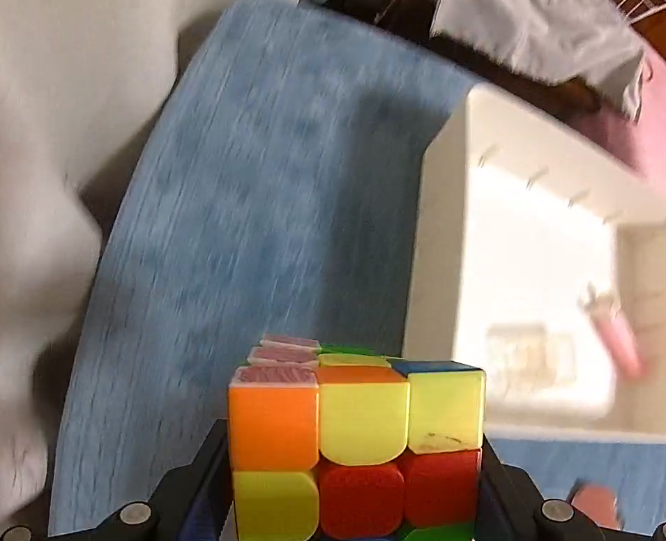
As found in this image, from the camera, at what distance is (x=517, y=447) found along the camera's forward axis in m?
0.323

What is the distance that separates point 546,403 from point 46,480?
41.8 centimetres

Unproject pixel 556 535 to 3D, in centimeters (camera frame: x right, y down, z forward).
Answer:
(4.2, 4.8, 6.0)

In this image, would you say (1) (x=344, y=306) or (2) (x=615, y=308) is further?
(2) (x=615, y=308)

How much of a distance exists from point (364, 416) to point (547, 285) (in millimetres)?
349

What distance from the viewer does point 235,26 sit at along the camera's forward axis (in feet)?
1.127

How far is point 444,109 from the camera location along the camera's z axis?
0.383 m

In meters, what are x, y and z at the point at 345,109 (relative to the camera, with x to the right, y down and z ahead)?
(0.010, -0.139, 0.351)

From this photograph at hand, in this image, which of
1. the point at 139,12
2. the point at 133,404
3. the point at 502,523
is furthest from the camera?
the point at 133,404

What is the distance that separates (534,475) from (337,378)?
0.336 m

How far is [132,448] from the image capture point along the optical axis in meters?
0.246

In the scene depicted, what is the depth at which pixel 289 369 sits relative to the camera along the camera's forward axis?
0.305 feet

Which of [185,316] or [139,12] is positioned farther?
[185,316]

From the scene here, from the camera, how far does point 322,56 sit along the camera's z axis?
1.177 ft

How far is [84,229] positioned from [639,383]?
1.718ft

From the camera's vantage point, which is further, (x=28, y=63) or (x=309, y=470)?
(x=28, y=63)

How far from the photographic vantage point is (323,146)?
336mm

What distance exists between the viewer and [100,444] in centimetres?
24.0

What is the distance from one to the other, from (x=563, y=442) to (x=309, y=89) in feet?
1.292

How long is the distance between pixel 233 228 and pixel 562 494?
37.8 centimetres

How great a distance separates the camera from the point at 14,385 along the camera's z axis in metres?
0.199

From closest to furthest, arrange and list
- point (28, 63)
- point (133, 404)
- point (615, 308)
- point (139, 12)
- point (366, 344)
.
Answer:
point (28, 63) < point (139, 12) < point (133, 404) < point (366, 344) < point (615, 308)

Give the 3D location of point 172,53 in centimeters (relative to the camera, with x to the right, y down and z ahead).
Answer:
(-11.9, -16.6, 27.6)
